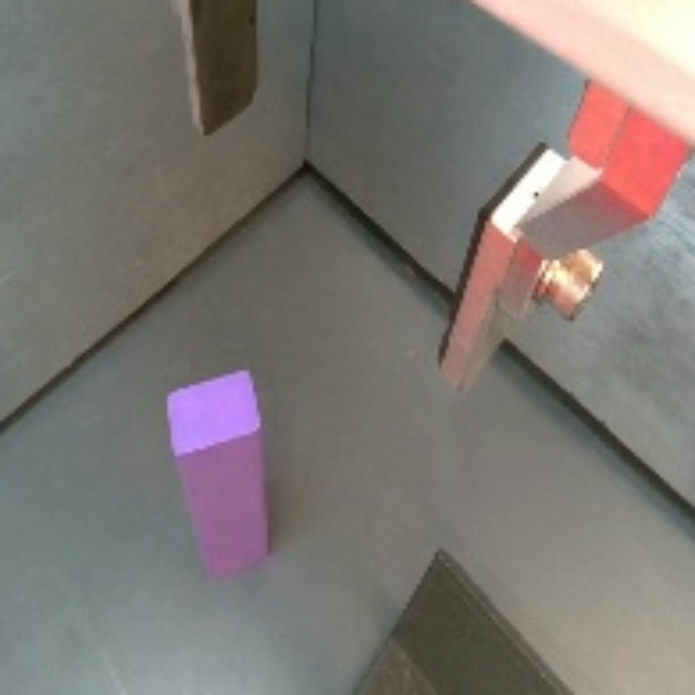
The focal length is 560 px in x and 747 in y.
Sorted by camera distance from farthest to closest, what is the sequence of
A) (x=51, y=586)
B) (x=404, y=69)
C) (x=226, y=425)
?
(x=404, y=69)
(x=51, y=586)
(x=226, y=425)

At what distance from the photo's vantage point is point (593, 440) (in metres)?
0.33

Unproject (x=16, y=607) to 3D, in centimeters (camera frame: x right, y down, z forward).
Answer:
(-16.2, 9.6, 26.1)

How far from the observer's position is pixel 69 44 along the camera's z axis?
0.30 meters

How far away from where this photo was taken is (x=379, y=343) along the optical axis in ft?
1.15

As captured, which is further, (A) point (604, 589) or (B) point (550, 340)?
(B) point (550, 340)

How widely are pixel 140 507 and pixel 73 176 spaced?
0.487 ft

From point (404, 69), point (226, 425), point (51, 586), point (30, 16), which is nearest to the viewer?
point (226, 425)

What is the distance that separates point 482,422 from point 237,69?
22.3 cm

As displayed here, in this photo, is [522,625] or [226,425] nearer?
[226,425]

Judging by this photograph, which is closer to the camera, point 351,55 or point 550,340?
point 550,340

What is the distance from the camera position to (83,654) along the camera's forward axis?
10.06 inches

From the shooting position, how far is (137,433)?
308 millimetres

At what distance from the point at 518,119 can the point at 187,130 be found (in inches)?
8.04

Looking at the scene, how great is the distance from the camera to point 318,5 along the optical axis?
1.291ft

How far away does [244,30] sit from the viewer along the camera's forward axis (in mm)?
159

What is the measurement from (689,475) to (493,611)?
13.5 cm

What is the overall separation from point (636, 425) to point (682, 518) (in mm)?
43

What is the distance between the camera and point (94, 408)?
31.2cm

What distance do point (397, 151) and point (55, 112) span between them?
0.21 meters

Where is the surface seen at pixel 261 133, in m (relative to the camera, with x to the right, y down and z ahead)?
(-0.060, -0.112, 0.381)

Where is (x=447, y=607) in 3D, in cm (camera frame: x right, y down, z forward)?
(4.4, 8.6, 25.4)

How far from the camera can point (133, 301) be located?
0.34m
